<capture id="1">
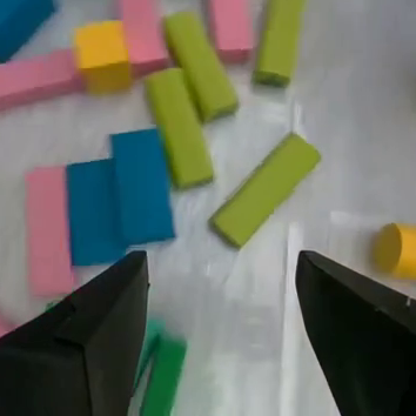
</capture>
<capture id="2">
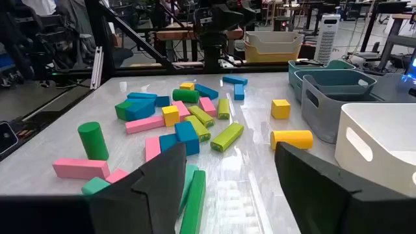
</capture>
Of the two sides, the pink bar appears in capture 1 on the left.
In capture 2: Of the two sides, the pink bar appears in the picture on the left.
